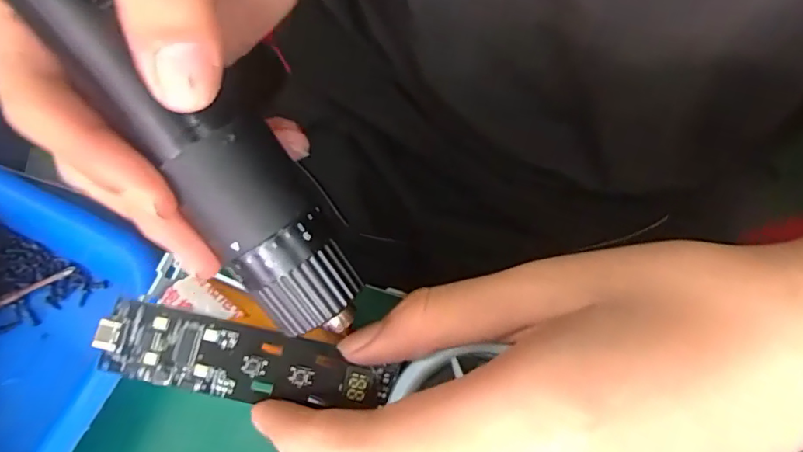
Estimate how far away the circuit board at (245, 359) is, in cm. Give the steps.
Opposite edges: (96, 330), (387, 398)
True span ≈ 9.2 cm
Apparent span = √((387 - 96)² + (398 - 330)²) = 299 px
Focal length ≈ 550 px
Distance from the camera = focal length · true span / apparent span = 550 · 9.2 / 299 = 16.9 cm
